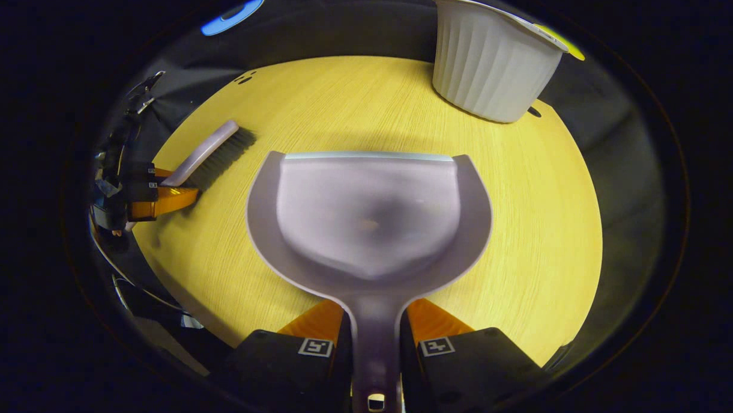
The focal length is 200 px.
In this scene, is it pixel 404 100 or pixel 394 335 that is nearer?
pixel 394 335

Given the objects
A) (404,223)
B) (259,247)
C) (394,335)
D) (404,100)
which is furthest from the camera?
(404,100)

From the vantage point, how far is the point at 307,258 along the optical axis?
0.152 metres

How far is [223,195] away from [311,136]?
0.483 feet

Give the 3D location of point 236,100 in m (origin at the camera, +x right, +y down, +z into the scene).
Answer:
(-0.301, -0.275, 0.296)

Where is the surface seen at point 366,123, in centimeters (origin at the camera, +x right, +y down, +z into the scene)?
(-0.1, -12.2, 22.9)

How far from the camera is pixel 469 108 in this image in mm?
220

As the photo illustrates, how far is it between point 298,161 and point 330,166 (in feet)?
0.111

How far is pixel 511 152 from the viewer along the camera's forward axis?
0.202 metres

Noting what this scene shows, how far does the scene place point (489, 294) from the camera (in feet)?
0.464

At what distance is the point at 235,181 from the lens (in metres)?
0.208

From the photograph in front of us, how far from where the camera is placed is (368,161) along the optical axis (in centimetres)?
17.4

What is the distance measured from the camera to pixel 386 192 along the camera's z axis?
0.173m

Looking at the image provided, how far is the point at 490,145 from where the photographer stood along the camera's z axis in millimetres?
208

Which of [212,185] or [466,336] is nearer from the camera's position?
[466,336]

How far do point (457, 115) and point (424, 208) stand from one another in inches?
7.37

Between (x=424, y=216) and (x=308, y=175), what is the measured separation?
0.385 ft

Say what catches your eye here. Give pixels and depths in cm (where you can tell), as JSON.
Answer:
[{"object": "dustpan", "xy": [367, 219], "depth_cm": 16.8}, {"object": "white bin", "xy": [490, 62]}]
